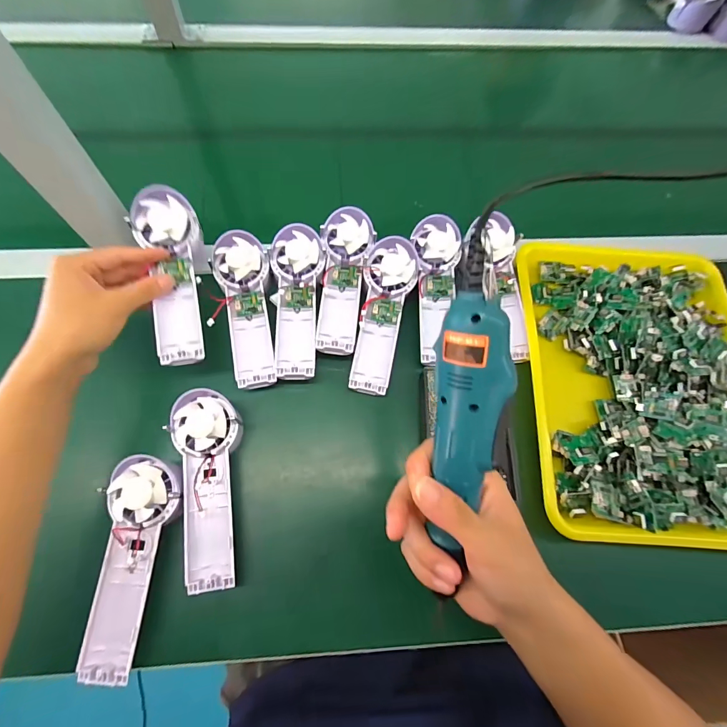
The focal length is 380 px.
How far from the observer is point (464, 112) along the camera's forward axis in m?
1.069

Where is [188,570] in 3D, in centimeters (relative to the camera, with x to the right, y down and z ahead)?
(-15.5, 18.1, 32.6)

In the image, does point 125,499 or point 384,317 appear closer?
point 125,499

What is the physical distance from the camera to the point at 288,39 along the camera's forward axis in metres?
0.724

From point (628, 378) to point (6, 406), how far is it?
0.572m

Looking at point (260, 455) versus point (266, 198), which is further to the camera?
point (266, 198)

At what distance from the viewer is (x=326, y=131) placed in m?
0.996

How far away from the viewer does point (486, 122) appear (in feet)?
3.484

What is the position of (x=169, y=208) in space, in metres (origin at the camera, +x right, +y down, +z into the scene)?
(-0.197, -0.157, 0.366)

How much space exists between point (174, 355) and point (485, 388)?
291 mm

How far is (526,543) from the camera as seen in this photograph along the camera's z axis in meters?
0.252

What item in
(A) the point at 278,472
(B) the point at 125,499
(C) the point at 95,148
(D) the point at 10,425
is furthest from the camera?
(C) the point at 95,148

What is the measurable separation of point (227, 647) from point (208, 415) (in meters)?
0.206

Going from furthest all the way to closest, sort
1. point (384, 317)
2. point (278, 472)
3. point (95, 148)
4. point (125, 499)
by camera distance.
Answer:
point (95, 148) → point (384, 317) → point (278, 472) → point (125, 499)

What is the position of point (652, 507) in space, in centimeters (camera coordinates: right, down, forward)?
(26.5, 13.3, 36.7)

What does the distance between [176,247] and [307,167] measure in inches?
30.79

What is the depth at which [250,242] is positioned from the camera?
0.419m

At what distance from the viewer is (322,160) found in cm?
103.3

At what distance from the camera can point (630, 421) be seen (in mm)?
419

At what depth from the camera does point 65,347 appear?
0.285 metres

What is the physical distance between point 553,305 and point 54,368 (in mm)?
512

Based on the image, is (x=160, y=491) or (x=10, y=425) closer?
(x=10, y=425)

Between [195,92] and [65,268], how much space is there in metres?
0.579
